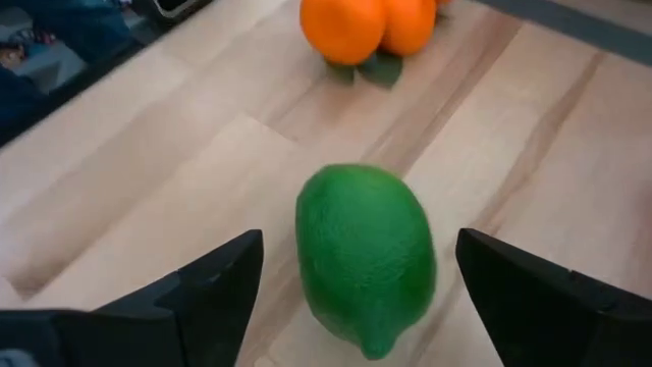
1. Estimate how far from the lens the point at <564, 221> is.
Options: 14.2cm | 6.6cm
14.2cm
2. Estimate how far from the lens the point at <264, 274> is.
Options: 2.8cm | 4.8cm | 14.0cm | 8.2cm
14.0cm
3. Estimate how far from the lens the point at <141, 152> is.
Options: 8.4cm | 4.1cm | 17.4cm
17.4cm
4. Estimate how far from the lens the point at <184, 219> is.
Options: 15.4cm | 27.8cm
15.4cm
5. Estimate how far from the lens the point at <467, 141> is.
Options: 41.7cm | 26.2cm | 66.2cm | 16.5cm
16.5cm
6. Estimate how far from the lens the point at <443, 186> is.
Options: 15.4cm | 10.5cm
15.4cm
